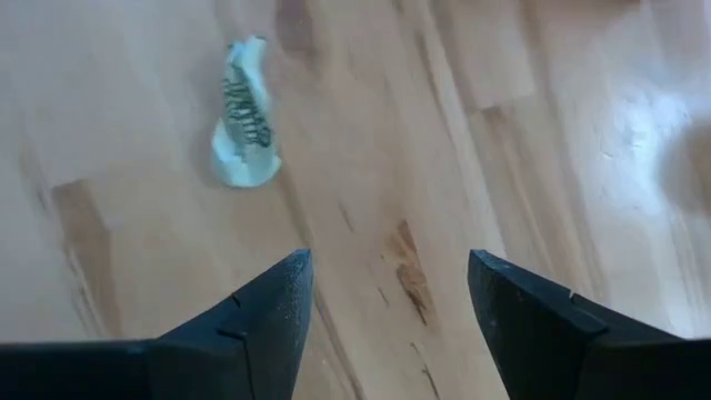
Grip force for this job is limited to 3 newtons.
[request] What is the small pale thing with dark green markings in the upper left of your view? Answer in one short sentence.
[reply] It looks like a small crumpled packet or wrapper.
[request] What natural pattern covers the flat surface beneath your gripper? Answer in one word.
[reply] Woodgrain
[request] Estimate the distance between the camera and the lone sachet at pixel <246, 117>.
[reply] 14.7 centimetres
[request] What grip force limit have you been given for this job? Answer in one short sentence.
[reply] The grip force limit is 3 newtons.
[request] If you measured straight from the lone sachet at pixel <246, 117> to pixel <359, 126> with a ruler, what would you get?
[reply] 4.9 centimetres
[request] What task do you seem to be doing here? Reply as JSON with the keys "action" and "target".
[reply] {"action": "reach for and pick up", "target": "small crumpled packet"}
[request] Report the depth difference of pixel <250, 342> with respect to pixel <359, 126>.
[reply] -10.3 centimetres
